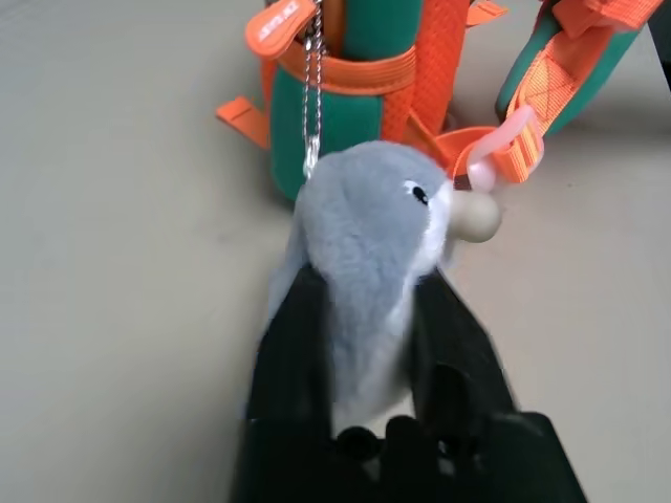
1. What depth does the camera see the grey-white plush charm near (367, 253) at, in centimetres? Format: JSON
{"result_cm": 10.2}
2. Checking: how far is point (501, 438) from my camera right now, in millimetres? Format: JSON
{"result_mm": 63}
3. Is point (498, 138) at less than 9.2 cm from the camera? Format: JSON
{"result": false}
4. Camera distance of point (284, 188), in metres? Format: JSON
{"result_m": 0.231}
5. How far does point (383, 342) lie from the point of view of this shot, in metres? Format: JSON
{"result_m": 0.098}
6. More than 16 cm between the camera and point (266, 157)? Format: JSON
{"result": true}
